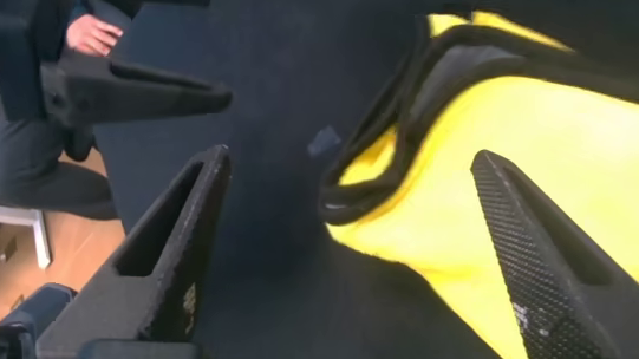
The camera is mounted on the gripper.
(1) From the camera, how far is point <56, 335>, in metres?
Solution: Its depth is about 0.066 m.
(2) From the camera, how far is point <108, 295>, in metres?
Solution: Its depth is about 0.073 m.
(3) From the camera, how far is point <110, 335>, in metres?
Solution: Its depth is about 0.066 m.
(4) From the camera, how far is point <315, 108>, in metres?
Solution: Its depth is about 0.309 m.
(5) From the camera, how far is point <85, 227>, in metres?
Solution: Its depth is about 1.743 m.
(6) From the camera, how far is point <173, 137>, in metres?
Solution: Its depth is about 0.391 m.
